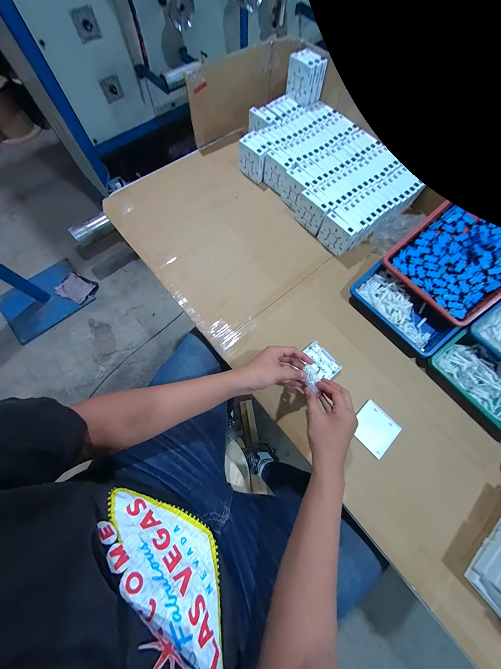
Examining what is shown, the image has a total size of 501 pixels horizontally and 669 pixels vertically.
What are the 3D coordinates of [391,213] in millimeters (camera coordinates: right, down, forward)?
(387, -331, 621)

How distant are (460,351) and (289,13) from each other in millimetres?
2010

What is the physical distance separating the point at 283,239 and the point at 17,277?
5.157 feet

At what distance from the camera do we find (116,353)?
1.247 metres

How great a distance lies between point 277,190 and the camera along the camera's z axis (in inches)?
27.48

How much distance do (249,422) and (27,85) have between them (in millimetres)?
2561

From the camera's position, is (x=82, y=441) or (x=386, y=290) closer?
(x=82, y=441)

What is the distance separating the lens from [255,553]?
380 mm

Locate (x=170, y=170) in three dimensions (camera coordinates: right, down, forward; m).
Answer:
(-0.254, -0.523, 0.723)

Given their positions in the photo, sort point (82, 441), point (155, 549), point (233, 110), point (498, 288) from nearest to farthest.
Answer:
point (155, 549) < point (82, 441) < point (498, 288) < point (233, 110)

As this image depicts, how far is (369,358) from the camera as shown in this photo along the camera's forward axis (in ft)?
1.813

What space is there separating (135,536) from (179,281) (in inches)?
19.75

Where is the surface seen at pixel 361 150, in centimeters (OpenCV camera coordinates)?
(32.0, -53.0, 65.2)

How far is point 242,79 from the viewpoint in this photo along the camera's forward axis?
0.713 meters

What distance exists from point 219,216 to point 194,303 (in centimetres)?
29.3

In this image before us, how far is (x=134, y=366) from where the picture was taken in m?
1.239

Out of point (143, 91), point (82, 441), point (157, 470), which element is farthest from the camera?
point (143, 91)

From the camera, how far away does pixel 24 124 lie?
1636 mm

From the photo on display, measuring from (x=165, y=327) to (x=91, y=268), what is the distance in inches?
25.92

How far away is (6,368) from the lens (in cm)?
123.0

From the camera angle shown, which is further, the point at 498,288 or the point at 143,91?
the point at 143,91

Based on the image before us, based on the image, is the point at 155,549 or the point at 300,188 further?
the point at 300,188

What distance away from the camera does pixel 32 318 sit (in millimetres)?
1240
